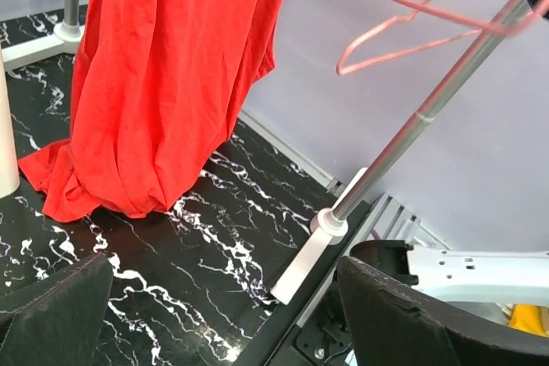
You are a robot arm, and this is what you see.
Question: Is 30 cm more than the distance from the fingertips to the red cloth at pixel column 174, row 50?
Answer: No

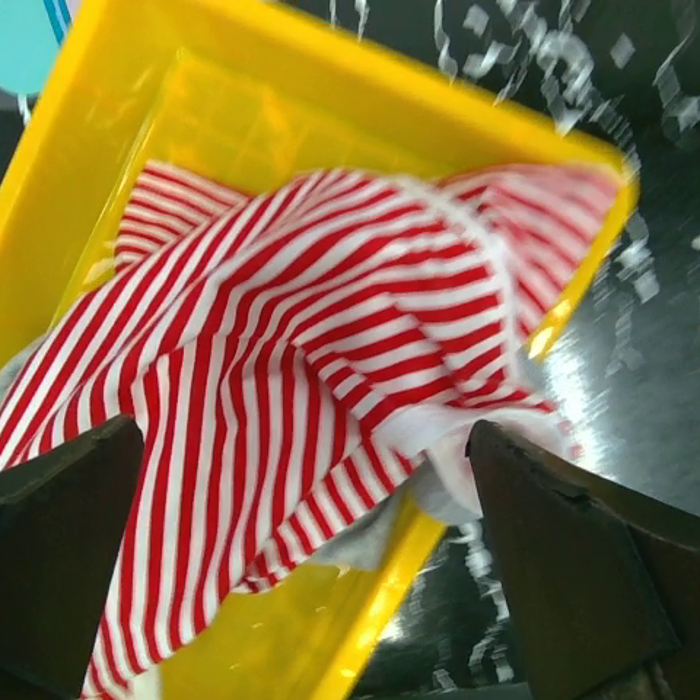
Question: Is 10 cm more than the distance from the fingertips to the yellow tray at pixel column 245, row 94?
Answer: No

